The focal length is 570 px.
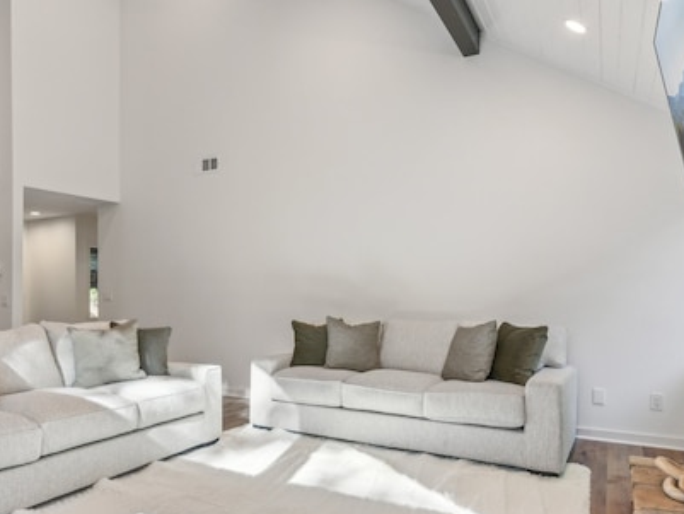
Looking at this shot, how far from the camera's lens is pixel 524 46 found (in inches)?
171

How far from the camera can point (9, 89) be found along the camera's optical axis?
5.22 meters

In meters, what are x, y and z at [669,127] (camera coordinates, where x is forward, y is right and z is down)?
(4.08, 2.18, -0.86)

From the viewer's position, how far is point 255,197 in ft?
18.1

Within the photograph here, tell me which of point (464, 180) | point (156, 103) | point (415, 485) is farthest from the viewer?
point (156, 103)

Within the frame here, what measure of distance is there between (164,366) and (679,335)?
11.5 ft

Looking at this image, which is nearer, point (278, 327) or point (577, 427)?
point (577, 427)

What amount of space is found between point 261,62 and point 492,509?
175 inches

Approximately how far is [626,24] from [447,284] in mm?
2178

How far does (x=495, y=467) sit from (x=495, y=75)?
9.48 ft

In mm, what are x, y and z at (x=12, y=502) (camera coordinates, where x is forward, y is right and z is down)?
(2453, -1543, 1150)

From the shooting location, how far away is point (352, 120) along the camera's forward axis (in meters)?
5.12

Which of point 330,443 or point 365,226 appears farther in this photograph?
point 365,226

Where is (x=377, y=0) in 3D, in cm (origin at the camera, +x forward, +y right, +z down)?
(504, 29, -217)

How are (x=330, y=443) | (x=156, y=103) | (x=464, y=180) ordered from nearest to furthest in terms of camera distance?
(x=330, y=443) → (x=464, y=180) → (x=156, y=103)

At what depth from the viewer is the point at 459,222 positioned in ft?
15.3

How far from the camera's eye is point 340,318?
4.73 m

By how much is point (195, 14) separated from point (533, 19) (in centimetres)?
364

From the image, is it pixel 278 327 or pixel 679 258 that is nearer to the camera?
pixel 679 258

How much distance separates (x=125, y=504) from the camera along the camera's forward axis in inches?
104

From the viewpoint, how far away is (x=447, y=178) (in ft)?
15.5

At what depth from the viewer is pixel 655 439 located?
4.01 m

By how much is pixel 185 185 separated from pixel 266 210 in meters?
1.09
